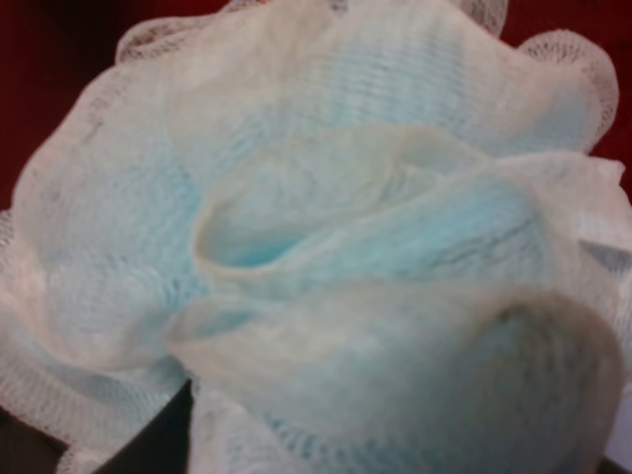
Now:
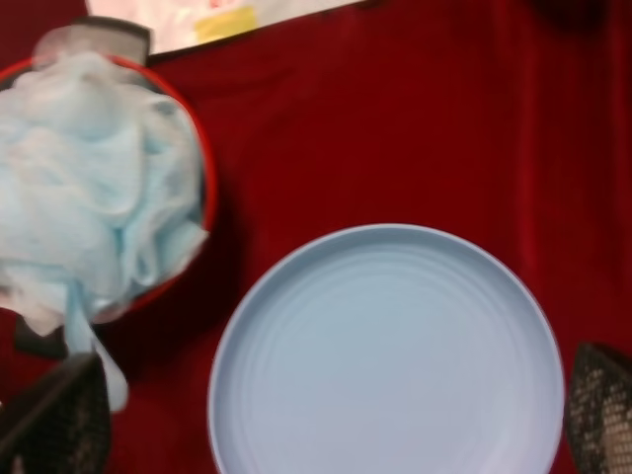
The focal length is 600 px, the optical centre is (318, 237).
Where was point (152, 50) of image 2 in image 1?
out of view
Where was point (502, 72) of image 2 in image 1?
out of view
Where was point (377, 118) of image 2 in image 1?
out of view
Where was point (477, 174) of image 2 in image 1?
out of view
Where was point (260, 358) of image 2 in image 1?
out of view
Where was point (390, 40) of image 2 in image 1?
out of view
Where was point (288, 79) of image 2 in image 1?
out of view
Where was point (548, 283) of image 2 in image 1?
out of view
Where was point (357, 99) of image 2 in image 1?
out of view
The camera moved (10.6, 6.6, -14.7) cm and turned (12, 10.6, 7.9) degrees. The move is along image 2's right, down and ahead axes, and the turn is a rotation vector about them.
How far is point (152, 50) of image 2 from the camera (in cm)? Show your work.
In image 1: out of view, so can't triangulate
Depth by eye: about 39.1 cm
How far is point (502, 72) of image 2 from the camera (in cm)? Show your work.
In image 1: out of view, so can't triangulate
Depth by eye: about 41.4 cm
